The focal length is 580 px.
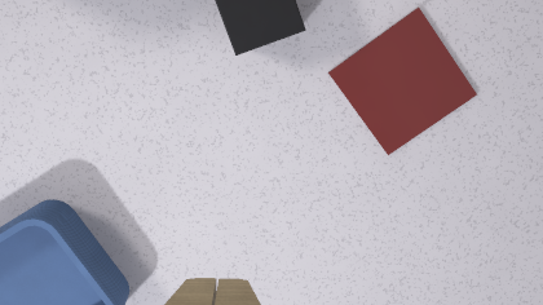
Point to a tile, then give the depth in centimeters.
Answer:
[402, 82], 34.7 centimeters

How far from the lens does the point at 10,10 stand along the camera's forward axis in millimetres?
338

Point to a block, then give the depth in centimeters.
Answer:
(257, 7), 29.8 centimeters

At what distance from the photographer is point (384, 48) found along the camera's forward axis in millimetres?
341

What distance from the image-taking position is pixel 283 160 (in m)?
0.364

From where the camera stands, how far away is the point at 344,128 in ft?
1.175

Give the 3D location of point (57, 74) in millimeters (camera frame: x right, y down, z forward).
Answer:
(-130, -48, 349)

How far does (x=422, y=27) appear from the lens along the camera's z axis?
33.8 centimetres

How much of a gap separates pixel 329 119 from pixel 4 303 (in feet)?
0.820

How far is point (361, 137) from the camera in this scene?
14.17 inches

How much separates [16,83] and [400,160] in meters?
0.242

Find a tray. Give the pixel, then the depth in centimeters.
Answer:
[8,296], 39.0 centimeters

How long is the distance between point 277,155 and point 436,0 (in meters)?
0.133

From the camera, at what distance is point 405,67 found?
0.345 meters

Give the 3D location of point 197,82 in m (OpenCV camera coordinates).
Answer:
(-0.045, -0.043, 0.350)

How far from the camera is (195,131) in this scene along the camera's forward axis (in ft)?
1.178
